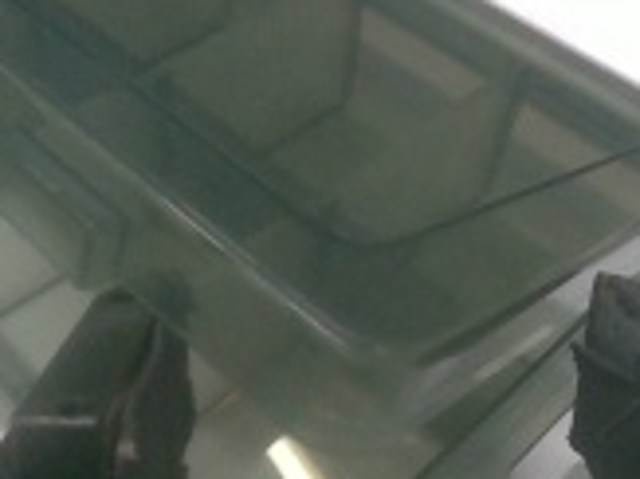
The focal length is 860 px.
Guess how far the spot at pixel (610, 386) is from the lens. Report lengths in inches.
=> 3.6
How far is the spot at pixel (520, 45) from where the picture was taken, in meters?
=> 0.196
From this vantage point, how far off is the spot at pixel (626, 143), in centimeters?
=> 17.8
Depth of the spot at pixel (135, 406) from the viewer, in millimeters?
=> 77
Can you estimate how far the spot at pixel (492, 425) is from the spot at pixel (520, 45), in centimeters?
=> 10.7
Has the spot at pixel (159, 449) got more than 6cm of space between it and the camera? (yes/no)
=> Yes
